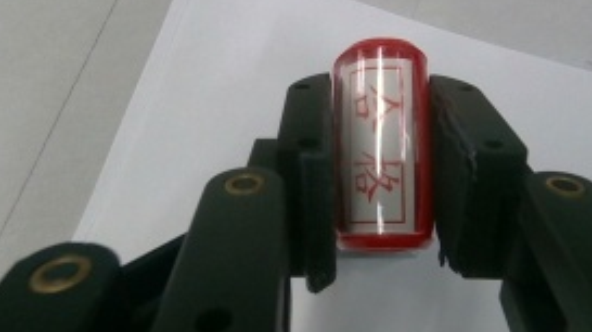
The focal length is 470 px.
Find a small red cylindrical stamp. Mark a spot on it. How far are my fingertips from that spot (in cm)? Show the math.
Where the fingertips would meet: at (367, 140), depth ≈ 10.8 cm
Small red cylindrical stamp: at (380, 85), depth ≈ 10.4 cm
Ahead = object depth - fingertip depth = 10.4 - 10.8 = -0.4 cm
Right of the fingertips ≈ 0.3 cm
Down from the fingertips ≈ -1.2 cm
Total distance = √(ahead² + right² + down²) = √((-0.4)² + 0.3² + (-1.2)²) = 1.3 cm
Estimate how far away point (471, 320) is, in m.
0.133
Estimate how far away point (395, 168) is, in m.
0.101
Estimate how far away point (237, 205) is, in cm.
7.4
